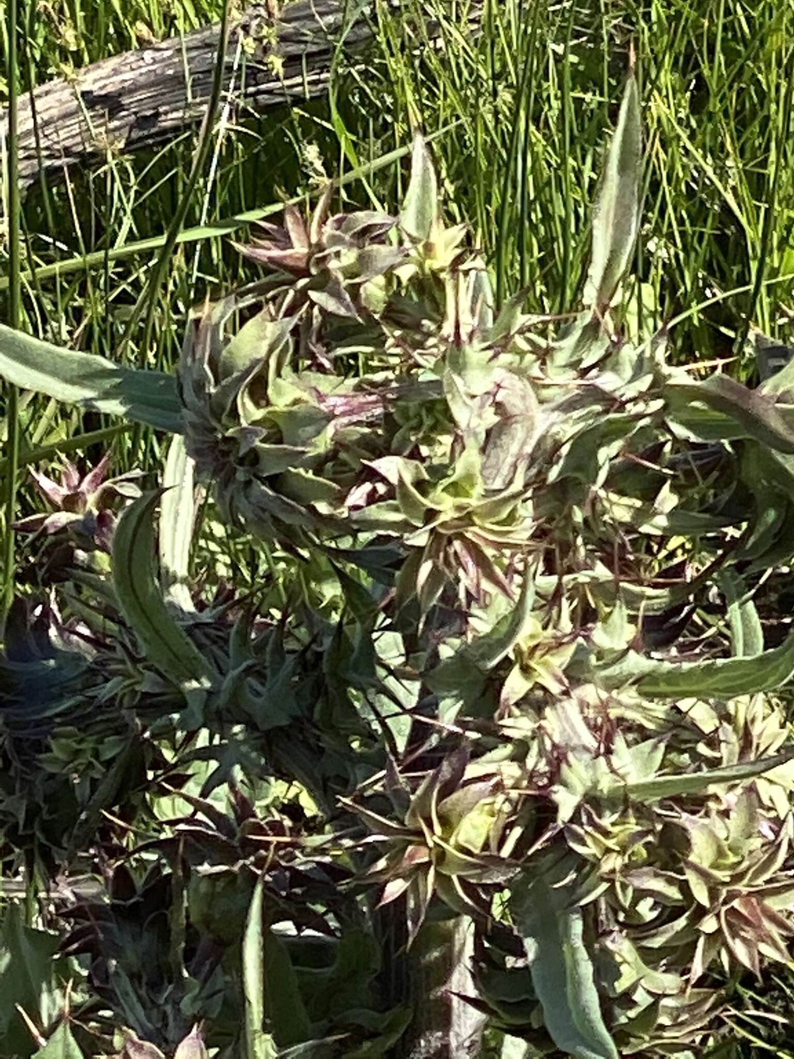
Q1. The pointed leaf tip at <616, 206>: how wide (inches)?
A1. 0.5 in

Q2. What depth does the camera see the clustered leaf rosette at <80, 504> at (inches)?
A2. 29.7 in

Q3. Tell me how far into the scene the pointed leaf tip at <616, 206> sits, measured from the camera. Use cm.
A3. 64.9 cm

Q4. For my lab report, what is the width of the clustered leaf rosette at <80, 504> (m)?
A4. 0.044 m

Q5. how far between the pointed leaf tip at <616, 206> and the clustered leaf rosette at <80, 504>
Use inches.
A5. 8.4 in

